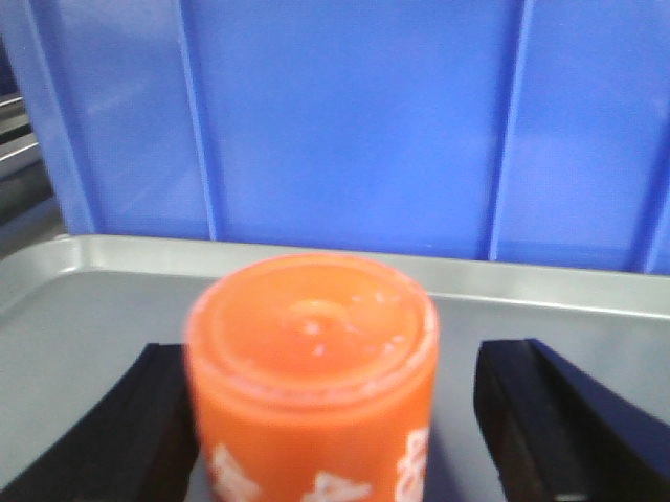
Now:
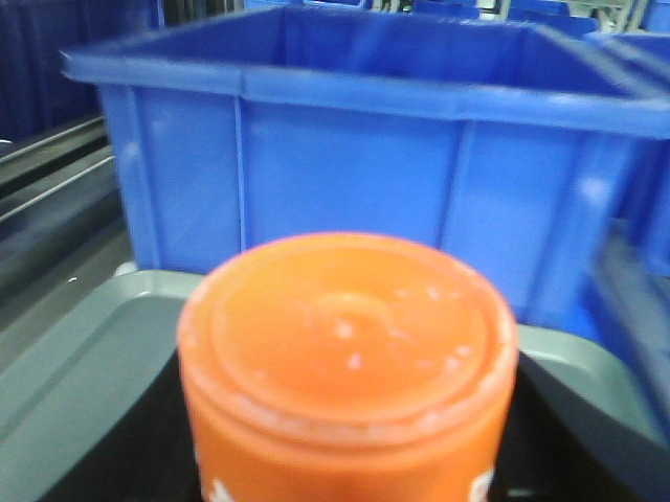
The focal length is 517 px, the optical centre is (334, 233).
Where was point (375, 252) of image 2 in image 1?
moved
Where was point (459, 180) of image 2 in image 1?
[528, 39]
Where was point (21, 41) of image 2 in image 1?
out of view
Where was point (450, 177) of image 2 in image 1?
[514, 37]
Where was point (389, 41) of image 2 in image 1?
out of view
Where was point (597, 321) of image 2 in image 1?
out of view
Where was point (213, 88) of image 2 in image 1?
out of view
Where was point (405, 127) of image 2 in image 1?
out of view
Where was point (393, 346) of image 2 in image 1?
moved
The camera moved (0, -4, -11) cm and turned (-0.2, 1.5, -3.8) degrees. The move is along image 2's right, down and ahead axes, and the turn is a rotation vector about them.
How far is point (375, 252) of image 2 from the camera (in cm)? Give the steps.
Same point in image 1: it moved, so can't triangulate
Depth by eye: about 9.6 cm
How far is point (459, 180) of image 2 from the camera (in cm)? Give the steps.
Same point in image 1: (528, 39)
Lens distortion: small
Without the rotation = (528, 39) rotated by (0.2, -1.5, 3.8) degrees = (525, 52)
Parallax in y = 52 - 180 = -128 px
Pixels from centre = 52 - 233 = -181 px
Depth = (focal length * move down - pixels from centre * move ahead) / parallax = (517 * (-4) - (-181) * (-11)) / (-128) = (-2068 - 1991) / (-128) = -4059 / (-128) = 31.7 cm
